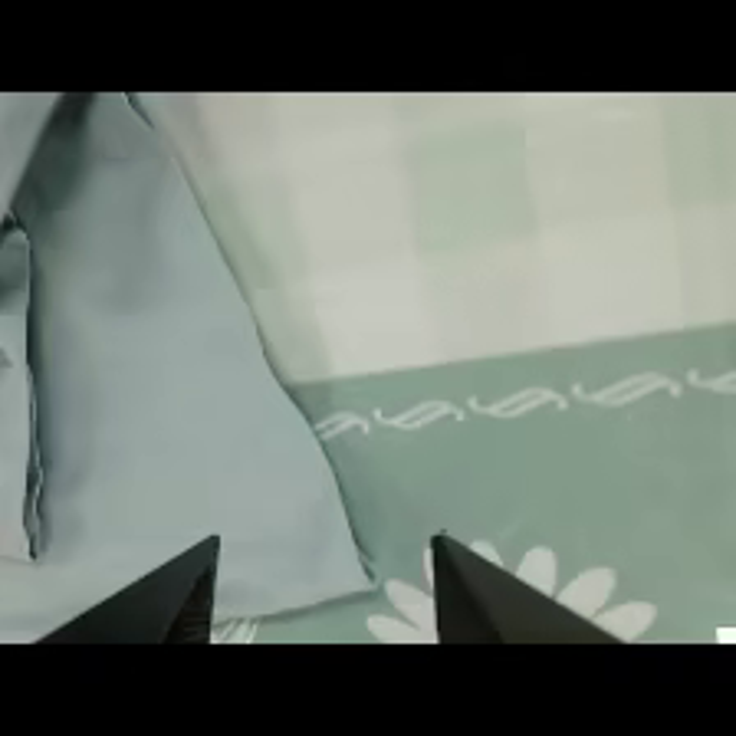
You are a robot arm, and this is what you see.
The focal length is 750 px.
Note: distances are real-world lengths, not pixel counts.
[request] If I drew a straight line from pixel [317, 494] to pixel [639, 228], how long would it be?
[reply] Approximately 15 cm.
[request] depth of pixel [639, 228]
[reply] Approximately 24 cm.
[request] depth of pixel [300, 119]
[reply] Approximately 26 cm.
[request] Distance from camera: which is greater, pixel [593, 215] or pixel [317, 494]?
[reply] Pixel [317, 494].
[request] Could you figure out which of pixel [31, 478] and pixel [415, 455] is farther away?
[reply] Pixel [31, 478].
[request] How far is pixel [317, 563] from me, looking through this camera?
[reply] Approximately 31 cm.
